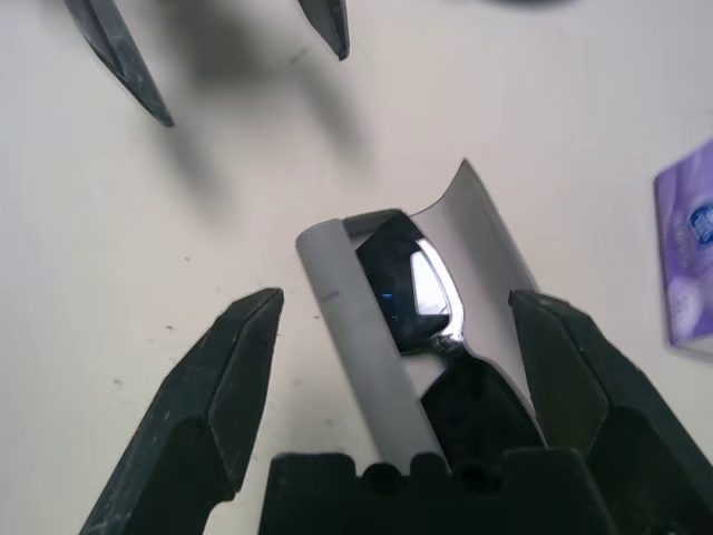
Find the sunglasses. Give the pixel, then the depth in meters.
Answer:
(402, 291), 0.206 meters

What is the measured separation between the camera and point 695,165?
26.3cm

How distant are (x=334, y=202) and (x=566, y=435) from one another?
0.563 ft

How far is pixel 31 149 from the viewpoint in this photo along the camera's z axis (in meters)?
0.211

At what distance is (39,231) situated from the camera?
0.651 feet

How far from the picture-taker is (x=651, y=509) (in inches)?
2.71

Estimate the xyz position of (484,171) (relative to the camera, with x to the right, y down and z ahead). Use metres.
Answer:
(0.083, -0.057, 0.268)

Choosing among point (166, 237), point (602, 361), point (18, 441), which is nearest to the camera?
point (602, 361)

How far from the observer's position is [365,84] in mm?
272

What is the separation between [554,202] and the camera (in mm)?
272

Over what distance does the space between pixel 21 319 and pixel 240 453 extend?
14.9 centimetres

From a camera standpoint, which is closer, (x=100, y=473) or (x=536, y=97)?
(x=100, y=473)

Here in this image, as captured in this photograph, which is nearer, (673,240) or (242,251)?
(242,251)

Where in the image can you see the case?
(347, 314)

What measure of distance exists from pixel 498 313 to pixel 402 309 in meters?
0.059

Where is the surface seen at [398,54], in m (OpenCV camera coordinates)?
(0.033, -0.137, 0.288)

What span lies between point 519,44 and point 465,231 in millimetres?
179

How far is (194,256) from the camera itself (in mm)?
210

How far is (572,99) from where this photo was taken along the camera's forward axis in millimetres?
308
